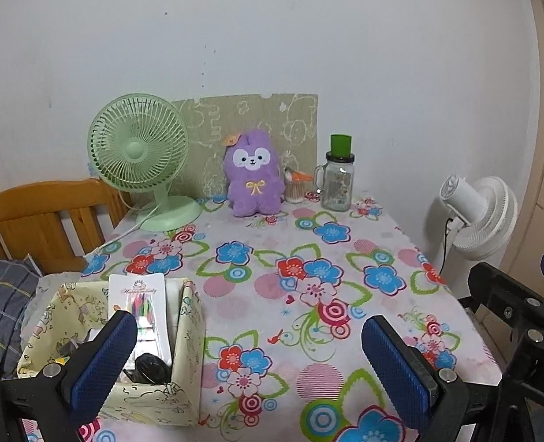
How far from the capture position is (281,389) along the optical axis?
0.28 metres

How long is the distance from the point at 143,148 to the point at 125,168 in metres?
0.06

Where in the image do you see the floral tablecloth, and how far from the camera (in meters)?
(288, 280), 0.452 meters

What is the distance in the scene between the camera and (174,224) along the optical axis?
617 mm

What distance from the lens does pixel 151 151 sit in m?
0.48

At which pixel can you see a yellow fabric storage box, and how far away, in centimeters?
(185, 346), 22.9 centimeters

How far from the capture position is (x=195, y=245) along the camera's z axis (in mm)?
551

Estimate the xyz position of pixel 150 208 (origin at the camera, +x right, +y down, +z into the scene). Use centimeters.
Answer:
(-31.3, -3.4, 65.5)

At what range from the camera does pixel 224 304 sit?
0.40m

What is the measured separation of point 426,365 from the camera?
7.0 centimetres

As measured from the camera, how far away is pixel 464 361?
10.86 inches

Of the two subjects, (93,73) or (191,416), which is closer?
(191,416)

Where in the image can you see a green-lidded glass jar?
(339, 181)

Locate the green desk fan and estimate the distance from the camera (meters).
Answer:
(143, 161), 0.486 meters

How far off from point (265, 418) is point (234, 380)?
0.210 ft

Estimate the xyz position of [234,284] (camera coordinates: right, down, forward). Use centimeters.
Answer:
(-6.2, 10.7, 44.4)

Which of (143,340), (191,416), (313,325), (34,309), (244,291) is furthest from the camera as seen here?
(34,309)

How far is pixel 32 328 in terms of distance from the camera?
404 millimetres

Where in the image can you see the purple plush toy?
[254,179]

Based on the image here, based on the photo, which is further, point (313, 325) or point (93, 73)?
point (93, 73)

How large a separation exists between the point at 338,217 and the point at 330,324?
33.3 centimetres

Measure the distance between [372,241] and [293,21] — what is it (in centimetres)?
58.2
